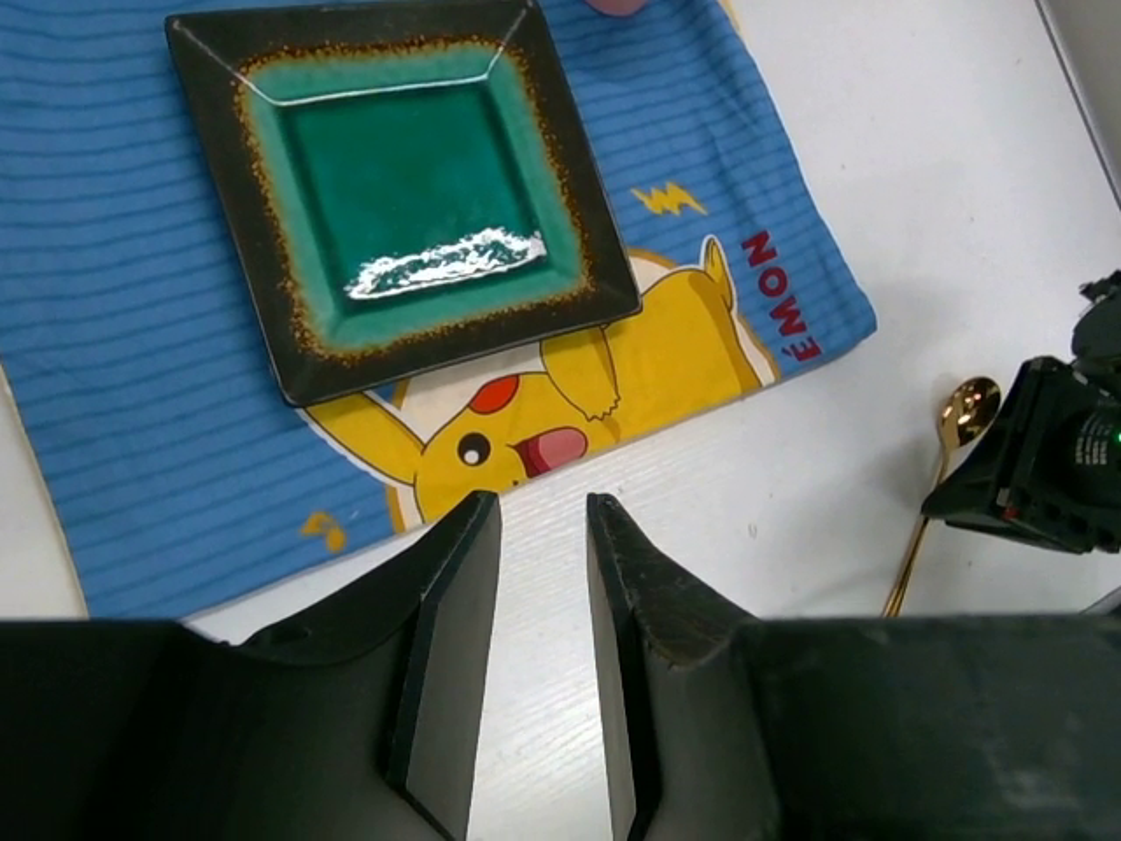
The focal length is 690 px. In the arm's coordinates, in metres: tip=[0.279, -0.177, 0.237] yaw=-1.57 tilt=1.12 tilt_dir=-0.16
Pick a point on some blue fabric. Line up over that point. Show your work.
Blue fabric: at (184, 477)
Spot straight below the gripper: (421, 545)
Offset right in the image ≈ -0.115 m
Offset up in the image ≈ 0.031 m
Image right, in the arm's axes = (cos(yaw), sin(yaw)) = (cos(-1.57), sin(-1.57)) = (0.001, -1.000)
Image up, in the arm's axes = (-sin(yaw), cos(yaw)) = (1.000, 0.001)
Move = offset right × image right + offset up × image up = -0.115 × (0.001, -1.000) + 0.031 × (1.000, 0.001) = (0.031, 0.115) m
New position = tip + move = (0.279, -0.177) + (0.031, 0.115) = (0.310, -0.062) m
Length of the move = √(0.031² + 0.115²) = 0.119 m
Lined up already (within 0.02 m)? 0.119 ≥ 0.02, so no
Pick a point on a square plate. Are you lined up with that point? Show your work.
Square plate: at (398, 153)
Spot straight below the gripper: (421, 545)
Offset right in the image ≈ -0.023 m
Offset up in the image ≈ 0.214 m
Image right, in the arm's axes = (cos(yaw), sin(yaw)) = (cos(-1.57), sin(-1.57)) = (0.001, -1.000)
Image up, in the arm's axes = (-sin(yaw), cos(yaw)) = (1.000, 0.001)
Move = offset right × image right + offset up × image up = -0.023 × (0.001, -1.000) + 0.214 × (1.000, 0.001) = (0.214, 0.023) m
New position = tip + move = (0.279, -0.177) + (0.214, 0.023) = (0.493, -0.154) m
Length of the move = √(0.214² + 0.023²) = 0.215 m
Lined up (within 0.02 m)? 0.215 ≥ 0.02, so no
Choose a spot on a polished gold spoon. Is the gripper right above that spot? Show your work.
Polished gold spoon: at (971, 410)
Spot straight below the gripper: (421, 545)
Offset right in the image ≈ 0.381 m
Offset up in the image ≈ 0.095 m
Image right, in the arm's axes = (cos(yaw), sin(yaw)) = (cos(-1.57), sin(-1.57)) = (0.001, -1.000)
Image up, in the arm's axes = (-sin(yaw), cos(yaw)) = (1.000, 0.001)
Move = offset right × image right + offset up × image up = 0.381 × (0.001, -1.000) + 0.095 × (1.000, 0.001) = (0.095, -0.381) m
New position = tip + move = (0.279, -0.177) + (0.095, -0.381) = (0.374, -0.558) m
Length of the move = √(0.095² + (-0.381)²) = 0.393 m
Lined up (within 0.02 m)? 0.393 ≥ 0.02, so no
